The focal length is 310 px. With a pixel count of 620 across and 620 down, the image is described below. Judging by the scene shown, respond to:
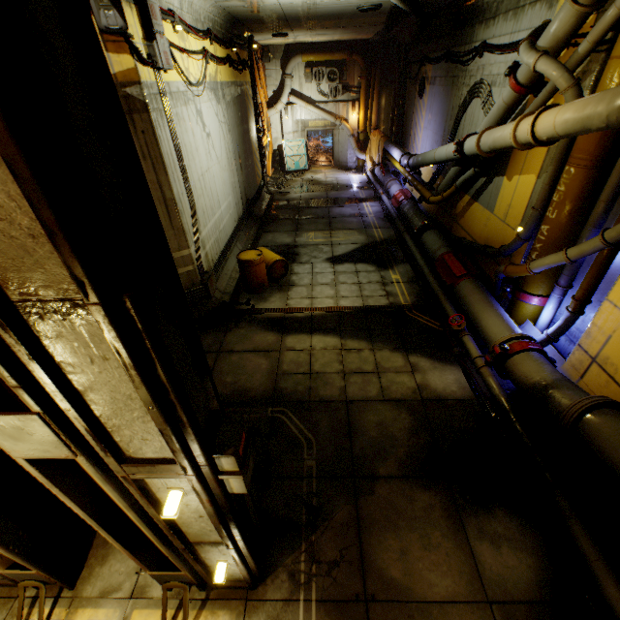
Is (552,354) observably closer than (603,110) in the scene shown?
No

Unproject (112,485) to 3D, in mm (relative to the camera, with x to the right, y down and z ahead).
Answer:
(-1474, 1315, 2318)

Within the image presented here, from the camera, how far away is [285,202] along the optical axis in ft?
55.2

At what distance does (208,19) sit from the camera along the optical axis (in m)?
9.28

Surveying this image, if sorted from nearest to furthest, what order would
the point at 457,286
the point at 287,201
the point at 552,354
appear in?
the point at 552,354 < the point at 457,286 < the point at 287,201

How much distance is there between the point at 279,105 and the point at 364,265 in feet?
51.4

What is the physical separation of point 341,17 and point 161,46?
9386mm

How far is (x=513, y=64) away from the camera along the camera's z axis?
6.61 meters

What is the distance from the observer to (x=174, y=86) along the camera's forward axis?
7012 mm

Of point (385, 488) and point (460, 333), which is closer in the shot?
point (385, 488)

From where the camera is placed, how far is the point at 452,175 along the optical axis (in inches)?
388

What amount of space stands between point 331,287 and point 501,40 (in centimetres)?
797

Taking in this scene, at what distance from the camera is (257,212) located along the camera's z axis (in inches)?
604

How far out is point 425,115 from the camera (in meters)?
14.1

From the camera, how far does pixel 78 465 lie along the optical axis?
8.09 feet

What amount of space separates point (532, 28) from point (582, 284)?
19.8ft

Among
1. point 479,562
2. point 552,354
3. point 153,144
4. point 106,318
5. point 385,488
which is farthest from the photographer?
point 552,354

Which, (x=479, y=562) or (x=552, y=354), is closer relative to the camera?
(x=479, y=562)

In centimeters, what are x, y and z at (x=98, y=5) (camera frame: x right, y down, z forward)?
(-323, -465, 473)

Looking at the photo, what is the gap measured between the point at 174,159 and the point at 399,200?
34.0ft

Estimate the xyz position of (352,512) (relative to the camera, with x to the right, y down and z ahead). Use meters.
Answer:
(0.63, 3.05, 4.65)

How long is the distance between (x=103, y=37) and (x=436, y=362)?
28.6 feet

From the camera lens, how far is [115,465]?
7.06ft
